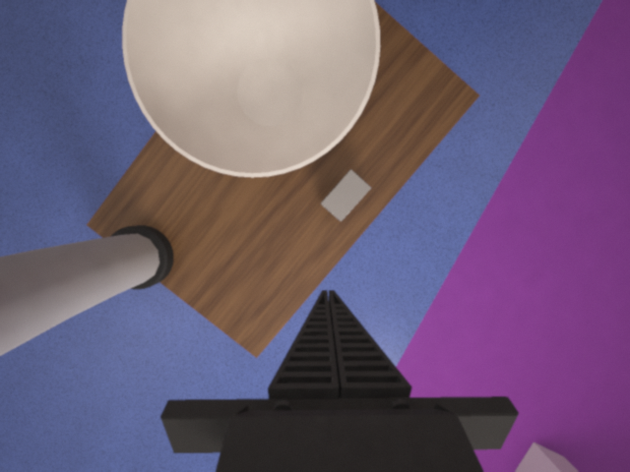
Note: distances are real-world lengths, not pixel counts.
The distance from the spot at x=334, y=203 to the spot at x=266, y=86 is 187mm.
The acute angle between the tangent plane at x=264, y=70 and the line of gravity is 90°.
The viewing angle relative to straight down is 6°.
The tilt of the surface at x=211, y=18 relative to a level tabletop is 52°.
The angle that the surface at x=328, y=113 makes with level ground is 52°.
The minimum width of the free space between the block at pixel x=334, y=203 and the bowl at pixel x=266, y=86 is 51mm.
